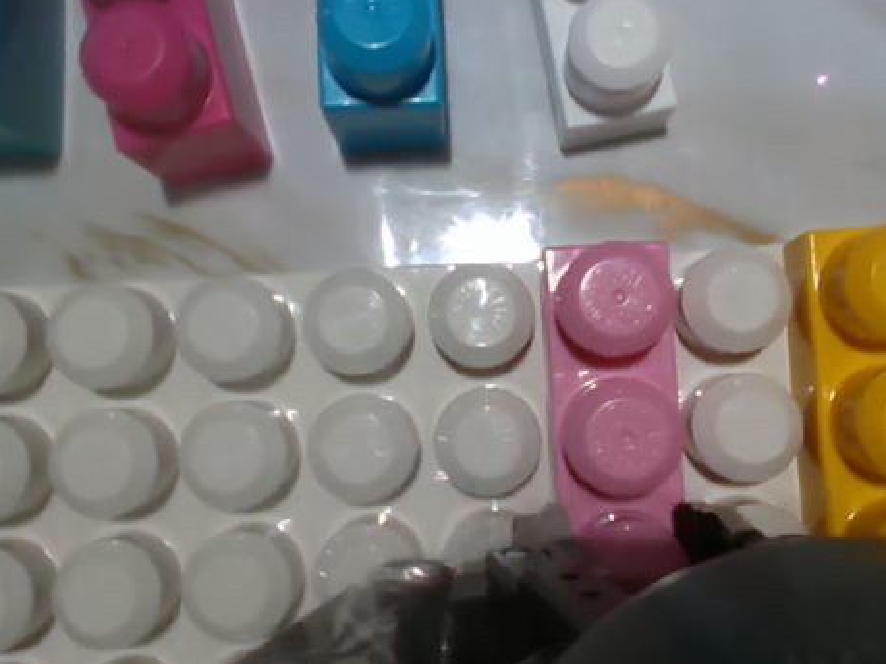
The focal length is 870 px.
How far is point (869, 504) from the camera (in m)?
0.211
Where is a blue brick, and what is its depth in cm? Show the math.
Location: (383, 58)
Edge pixels: (319, 68), (444, 62)
Apparent size = √((444 − 319)² + (68 − 62)²) = 125 px
Physical size ≈ 3.2 cm
Distance = focal length × physical size ÷ apparent size = 870 × 3.2 ÷ 125 = 22.3 cm
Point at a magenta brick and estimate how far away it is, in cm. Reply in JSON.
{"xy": [165, 78], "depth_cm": 20.7}
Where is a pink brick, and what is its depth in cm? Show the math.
Location: (616, 398)
Edge pixels: (551, 418), (678, 412)
Apparent size = √((678 − 551)² + (418 − 412)²) = 127 px
Physical size ≈ 3.2 cm
Distance = focal length × physical size ÷ apparent size = 870 × 3.2 ÷ 127 = 21.9 cm
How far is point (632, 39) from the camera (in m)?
0.222
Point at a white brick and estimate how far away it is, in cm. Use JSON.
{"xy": [610, 58], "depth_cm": 22.1}
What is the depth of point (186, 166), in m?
0.246
